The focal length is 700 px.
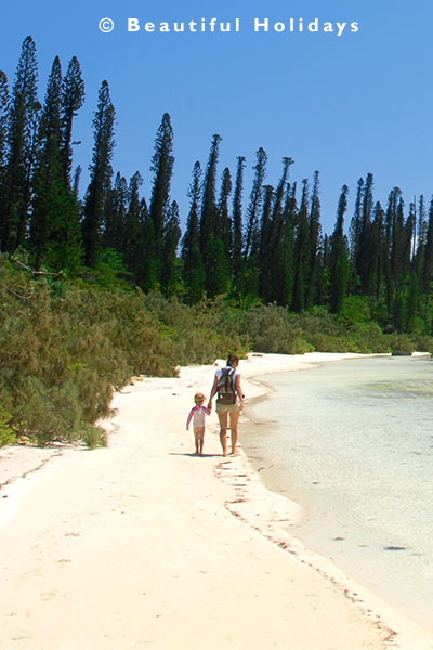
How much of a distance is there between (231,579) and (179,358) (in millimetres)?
22323

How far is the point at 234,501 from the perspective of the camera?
26.6ft

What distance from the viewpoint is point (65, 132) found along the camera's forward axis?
55750 millimetres

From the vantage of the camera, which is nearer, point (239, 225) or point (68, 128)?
point (68, 128)

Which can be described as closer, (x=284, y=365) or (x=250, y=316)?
(x=284, y=365)

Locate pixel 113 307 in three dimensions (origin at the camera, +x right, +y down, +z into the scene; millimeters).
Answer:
(-3608, -623, 24594)

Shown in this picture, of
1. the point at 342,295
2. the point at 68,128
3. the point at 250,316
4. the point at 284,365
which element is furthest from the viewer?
the point at 342,295

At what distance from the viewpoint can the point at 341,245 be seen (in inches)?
2963

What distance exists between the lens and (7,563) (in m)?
5.44

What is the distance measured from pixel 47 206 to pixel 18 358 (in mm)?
33576

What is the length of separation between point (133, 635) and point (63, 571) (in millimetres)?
1226

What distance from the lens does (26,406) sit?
10711 mm

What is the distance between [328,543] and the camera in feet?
22.0

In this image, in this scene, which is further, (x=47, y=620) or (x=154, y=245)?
(x=154, y=245)

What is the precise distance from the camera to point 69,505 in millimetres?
7281

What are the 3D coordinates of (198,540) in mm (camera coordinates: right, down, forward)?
(-163, 1963, 6438)

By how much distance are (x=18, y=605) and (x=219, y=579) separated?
5.00 ft

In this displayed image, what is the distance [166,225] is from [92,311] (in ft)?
189

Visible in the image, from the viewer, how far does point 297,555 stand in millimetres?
6211

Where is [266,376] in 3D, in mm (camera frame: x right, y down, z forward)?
(1990, 2033, 27859)

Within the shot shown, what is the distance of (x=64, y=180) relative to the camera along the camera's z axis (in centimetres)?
5306

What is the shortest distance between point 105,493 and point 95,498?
0.88ft

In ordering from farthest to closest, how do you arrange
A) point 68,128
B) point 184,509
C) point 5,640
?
point 68,128 > point 184,509 > point 5,640
